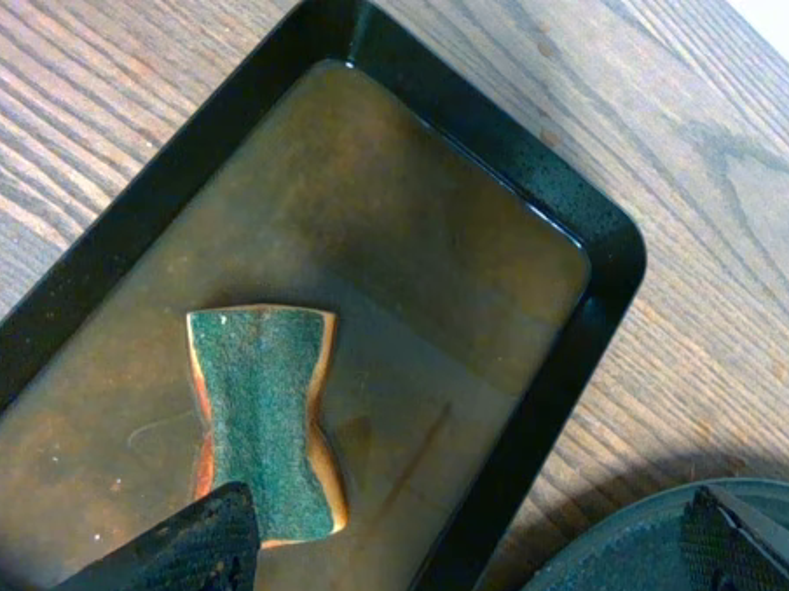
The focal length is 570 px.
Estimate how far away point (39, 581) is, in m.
0.202
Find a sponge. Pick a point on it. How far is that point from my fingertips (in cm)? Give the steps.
Where the fingertips would meet: at (466, 515), depth ≈ 9.5 cm
Sponge: at (259, 342), depth ≈ 20.5 cm
Forward = object depth - fingertip depth = 20.5 - 9.5 = 11.0 cm
Right of the fingertips ≈ -7.6 cm
Down from the fingertips ≈ -2.4 cm
Total distance = √(forward² + right² + down²) = √(11.0² + (-7.6)² + (-2.4)²) = 13.6 cm
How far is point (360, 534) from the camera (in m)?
0.242
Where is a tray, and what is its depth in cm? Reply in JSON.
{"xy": [479, 285], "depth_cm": 27.4}
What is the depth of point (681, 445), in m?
0.309
